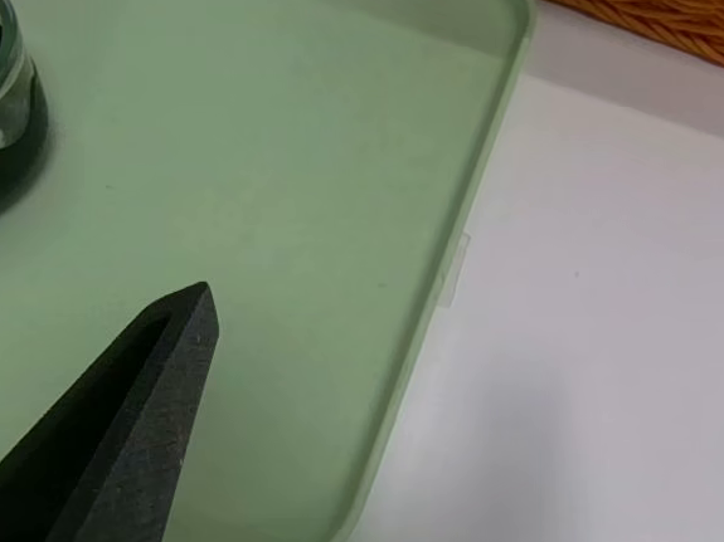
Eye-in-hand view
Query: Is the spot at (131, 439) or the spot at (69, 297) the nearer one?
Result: the spot at (131, 439)
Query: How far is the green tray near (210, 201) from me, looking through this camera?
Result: 27.9 centimeters
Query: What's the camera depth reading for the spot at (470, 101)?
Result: 31.2 centimeters
